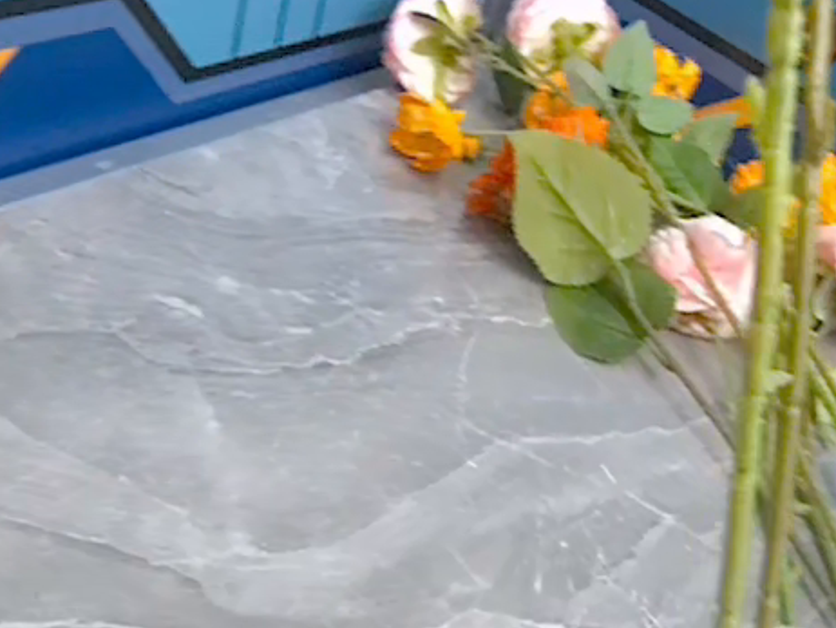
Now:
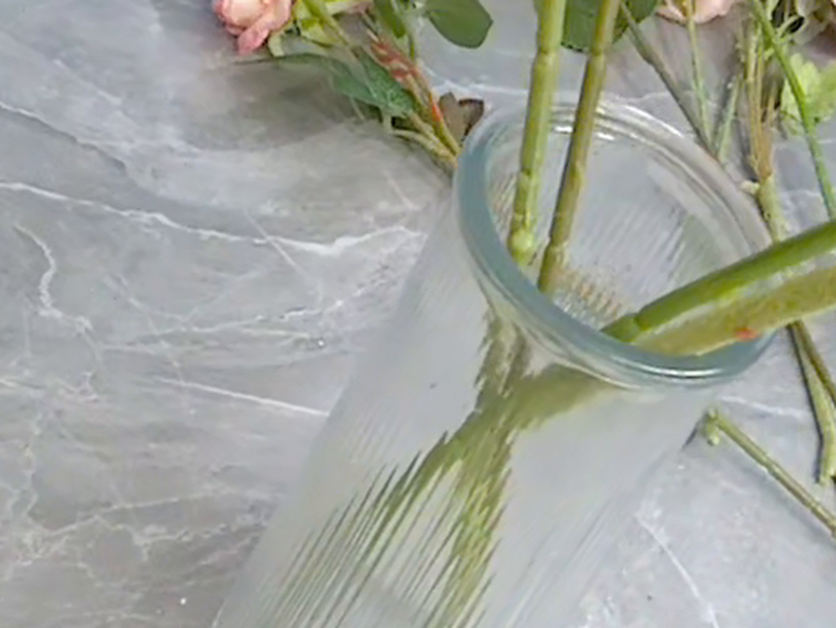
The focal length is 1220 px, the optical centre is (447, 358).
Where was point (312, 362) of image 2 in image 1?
out of view
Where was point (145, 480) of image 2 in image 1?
out of view
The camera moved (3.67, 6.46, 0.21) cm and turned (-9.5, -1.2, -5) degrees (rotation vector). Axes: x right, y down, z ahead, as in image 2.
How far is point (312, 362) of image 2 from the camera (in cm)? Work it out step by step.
Match in image 1: out of view, so can't triangulate
Depth by eye ≈ 45.0 cm
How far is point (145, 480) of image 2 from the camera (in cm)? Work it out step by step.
Match in image 1: out of view, so can't triangulate
Depth by eye ≈ 39.7 cm
